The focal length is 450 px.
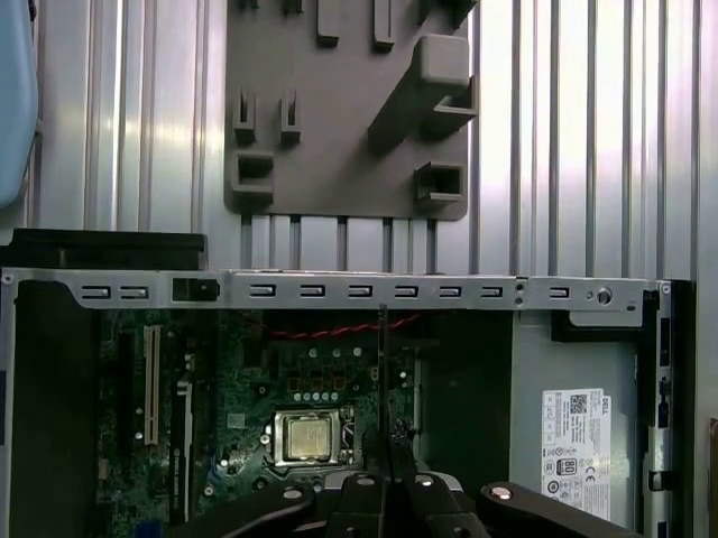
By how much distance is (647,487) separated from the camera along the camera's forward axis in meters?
0.241

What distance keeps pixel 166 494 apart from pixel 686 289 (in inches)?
14.76

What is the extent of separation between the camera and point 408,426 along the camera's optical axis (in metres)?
0.371

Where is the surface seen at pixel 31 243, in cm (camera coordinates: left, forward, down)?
(15.1, 20.3, -1.4)

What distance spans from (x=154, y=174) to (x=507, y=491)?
337mm

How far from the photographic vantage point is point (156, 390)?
1.054 feet

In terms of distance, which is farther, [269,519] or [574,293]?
[574,293]

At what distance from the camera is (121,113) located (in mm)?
343

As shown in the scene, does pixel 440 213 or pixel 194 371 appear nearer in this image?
pixel 194 371

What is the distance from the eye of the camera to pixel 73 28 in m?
0.336

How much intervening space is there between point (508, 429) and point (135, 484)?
277 mm

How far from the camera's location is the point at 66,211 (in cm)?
33.4

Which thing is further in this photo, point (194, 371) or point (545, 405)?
point (194, 371)

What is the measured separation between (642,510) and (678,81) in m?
0.408

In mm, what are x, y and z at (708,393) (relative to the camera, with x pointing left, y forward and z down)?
(-190, 238, 65)

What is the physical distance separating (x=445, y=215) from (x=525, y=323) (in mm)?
171

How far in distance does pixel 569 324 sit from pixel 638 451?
89mm

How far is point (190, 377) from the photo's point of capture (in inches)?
11.05

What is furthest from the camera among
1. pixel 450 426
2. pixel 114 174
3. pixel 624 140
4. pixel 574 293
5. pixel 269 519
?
pixel 624 140

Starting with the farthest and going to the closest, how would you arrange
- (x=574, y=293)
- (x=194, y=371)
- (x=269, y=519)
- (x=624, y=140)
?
1. (x=624, y=140)
2. (x=194, y=371)
3. (x=574, y=293)
4. (x=269, y=519)

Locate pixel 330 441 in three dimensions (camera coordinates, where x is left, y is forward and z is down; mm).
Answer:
(23, 355, 134)

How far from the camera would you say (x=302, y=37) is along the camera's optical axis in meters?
0.363

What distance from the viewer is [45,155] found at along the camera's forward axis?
1.088 feet
